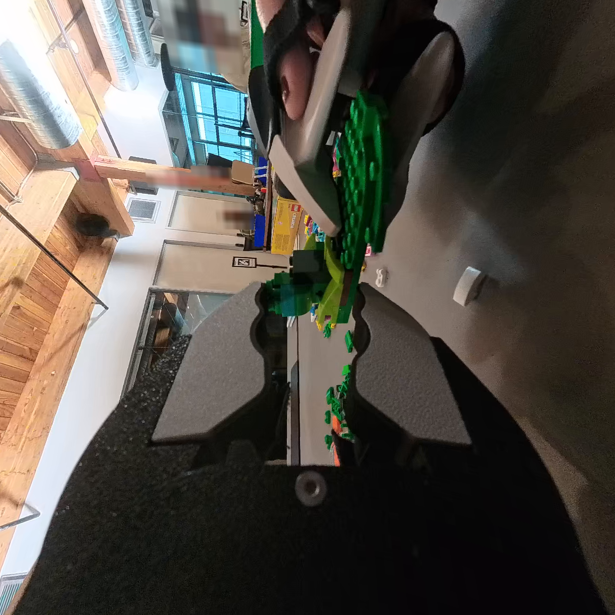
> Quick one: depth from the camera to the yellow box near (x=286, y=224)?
66 cm
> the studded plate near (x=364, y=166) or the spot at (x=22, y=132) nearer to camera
The studded plate near (x=364, y=166)
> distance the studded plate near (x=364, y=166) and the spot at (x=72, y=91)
547 cm
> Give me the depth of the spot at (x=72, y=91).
351 cm
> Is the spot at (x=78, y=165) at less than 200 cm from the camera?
No
